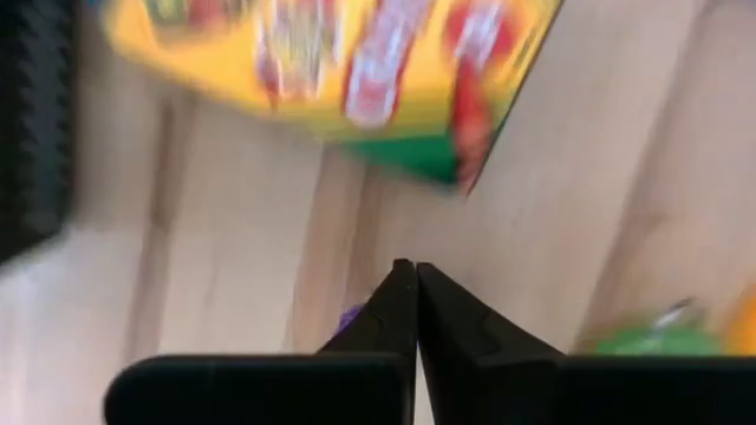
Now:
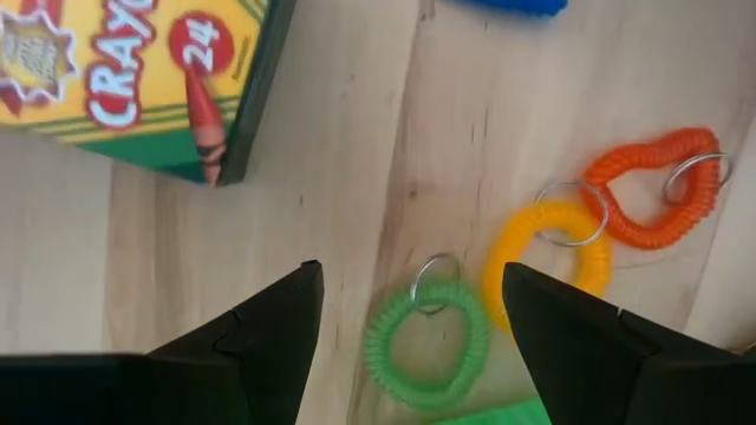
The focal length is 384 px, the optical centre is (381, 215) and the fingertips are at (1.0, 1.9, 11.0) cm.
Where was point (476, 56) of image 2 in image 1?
out of view
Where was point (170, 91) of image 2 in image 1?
[436, 83]
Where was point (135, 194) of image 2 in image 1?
[342, 185]
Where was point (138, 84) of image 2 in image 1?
[402, 74]
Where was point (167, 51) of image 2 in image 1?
[440, 37]
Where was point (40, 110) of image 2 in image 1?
[296, 99]
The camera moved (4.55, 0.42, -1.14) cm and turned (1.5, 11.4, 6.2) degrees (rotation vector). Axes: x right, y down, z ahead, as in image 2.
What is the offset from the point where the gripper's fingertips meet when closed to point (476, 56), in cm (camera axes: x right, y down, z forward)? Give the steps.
In image 1: out of view, so can't triangulate
Estimated depth ≈ 13.1 cm
Right of the camera = (x - centre x) · depth / focal length = (476 - 381) · 13.1 / 384 = 3.2 cm
Down from the camera = (y - centre y) · depth / focal length = (56 - 215) · 13.1 / 384 = -5.4 cm
From the fingertips = (right, down, depth) - fingertips = (3.2, -5.4, 13.1) - (1.0, 1.9, 11.0) = (2.2, -7.3, 2.1) cm
Is that point where the fingertips would close? no
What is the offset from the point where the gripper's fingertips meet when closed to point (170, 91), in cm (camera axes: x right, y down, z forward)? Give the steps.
In image 1: (436, 83)
Lens distortion: small
Corrected for the turn = (436, 83) rotated by (-1.5, -11.4, -6.2) degrees = (345, 94)
Parallax in x = 345 - 170 = 175 px
Pixels from centre = 345 - 381 = -36 px
Depth = (focal length · move right - pixels from centre · move ahead) / parallax = (384 · 4.55 - (-36) · (-1.14)) / 175 = (1747.2 - 41.04) / 175 = 1706.16 / 175 = 9.7 cm
Right of the camera = (x - centre x) · depth / focal length = (170 - 381) · 9.7 / 384 = -5.3 cm
Down from the camera = (y - centre y) · depth / focal length = (91 - 215) · 9.7 / 384 = -3.1 cm
From the fingertips = (right, down, depth) - fingertips = (-5.3, -3.1, 9.7) - (1.0, 1.9, 11.0) = (-6.3, -5.0, -1.3) cm
Is that point where the fingertips would close? no
